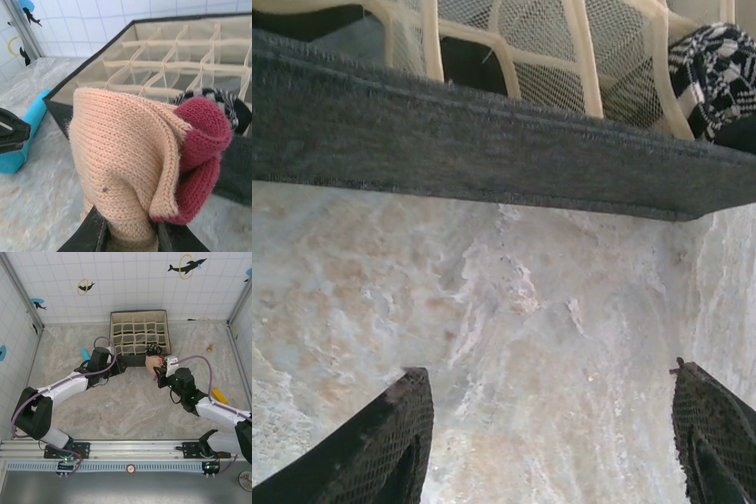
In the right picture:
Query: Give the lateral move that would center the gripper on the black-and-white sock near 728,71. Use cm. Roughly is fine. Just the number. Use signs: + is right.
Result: 9
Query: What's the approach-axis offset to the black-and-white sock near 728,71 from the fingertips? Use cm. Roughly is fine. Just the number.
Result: 18
